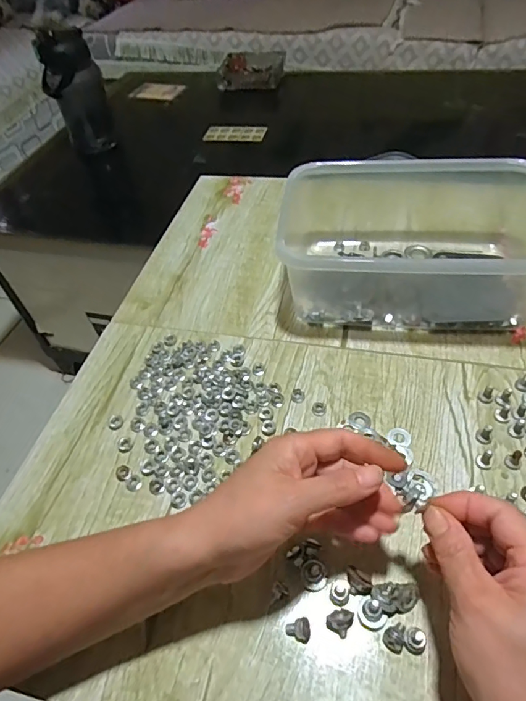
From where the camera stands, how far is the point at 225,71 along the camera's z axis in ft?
3.55

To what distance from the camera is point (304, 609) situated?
297 mm

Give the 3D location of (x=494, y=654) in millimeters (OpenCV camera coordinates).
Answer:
(103, 136, 210)

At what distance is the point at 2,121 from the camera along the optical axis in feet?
4.63

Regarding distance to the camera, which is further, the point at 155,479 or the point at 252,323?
the point at 252,323

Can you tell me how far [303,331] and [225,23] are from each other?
1.48 m

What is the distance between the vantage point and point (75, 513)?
0.35 meters

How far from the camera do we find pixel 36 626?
241mm

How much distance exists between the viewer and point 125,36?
158.2 cm

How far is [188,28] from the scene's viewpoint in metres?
1.55

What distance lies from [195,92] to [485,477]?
1117 mm

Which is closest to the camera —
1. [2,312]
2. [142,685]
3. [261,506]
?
[261,506]

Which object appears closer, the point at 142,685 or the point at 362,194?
the point at 142,685

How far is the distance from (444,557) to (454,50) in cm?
155.8

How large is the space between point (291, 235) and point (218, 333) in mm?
158

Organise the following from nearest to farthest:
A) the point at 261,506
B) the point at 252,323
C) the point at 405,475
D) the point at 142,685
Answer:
the point at 261,506, the point at 142,685, the point at 405,475, the point at 252,323

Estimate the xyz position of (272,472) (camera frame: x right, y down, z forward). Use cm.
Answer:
(0.5, 6.8, 26.0)

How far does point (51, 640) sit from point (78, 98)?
916 mm

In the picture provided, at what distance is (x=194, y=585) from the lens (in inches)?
10.18

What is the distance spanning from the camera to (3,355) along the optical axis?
1163mm

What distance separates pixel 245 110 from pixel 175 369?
0.89m

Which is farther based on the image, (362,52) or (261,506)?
(362,52)

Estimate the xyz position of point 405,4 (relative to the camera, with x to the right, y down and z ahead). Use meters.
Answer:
(0.457, -1.109, 1.498)
